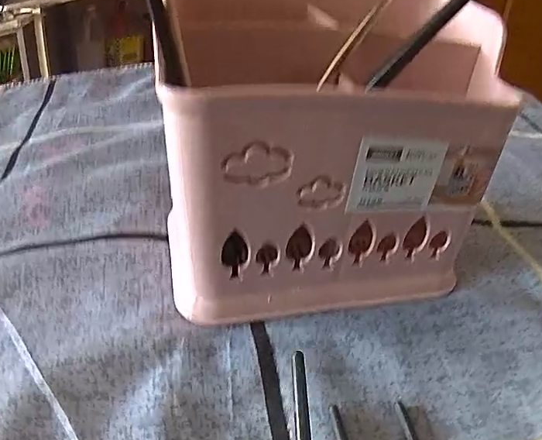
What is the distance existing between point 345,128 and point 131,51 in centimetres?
139.7

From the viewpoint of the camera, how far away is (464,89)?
21.5 centimetres

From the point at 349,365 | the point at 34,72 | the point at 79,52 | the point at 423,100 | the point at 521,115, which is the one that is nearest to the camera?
the point at 423,100

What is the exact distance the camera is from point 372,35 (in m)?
0.195

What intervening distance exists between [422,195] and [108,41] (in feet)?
4.591

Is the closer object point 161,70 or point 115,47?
point 161,70

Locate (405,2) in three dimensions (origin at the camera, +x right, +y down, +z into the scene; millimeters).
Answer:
(67, -121, 231)

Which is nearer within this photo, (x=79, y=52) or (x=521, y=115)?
(x=521, y=115)

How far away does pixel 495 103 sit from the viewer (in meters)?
0.174

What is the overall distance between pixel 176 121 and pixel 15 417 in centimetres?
13.2

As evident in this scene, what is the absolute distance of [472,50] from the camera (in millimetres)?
206

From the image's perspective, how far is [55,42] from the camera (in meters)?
1.149

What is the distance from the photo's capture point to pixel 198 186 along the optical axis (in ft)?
0.580

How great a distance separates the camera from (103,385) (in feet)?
0.587

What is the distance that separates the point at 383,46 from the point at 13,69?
46.07 inches

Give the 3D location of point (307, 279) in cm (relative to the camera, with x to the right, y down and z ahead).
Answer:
(1.6, 2.7, 21.5)

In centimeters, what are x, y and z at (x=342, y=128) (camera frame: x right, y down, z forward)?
(2.5, -3.4, 17.0)

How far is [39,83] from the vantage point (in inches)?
18.43

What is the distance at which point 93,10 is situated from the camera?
1278 millimetres

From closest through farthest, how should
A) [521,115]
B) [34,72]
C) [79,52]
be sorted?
[521,115], [34,72], [79,52]

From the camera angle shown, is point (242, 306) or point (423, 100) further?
point (242, 306)

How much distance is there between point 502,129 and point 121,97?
341mm

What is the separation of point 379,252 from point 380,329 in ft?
0.118
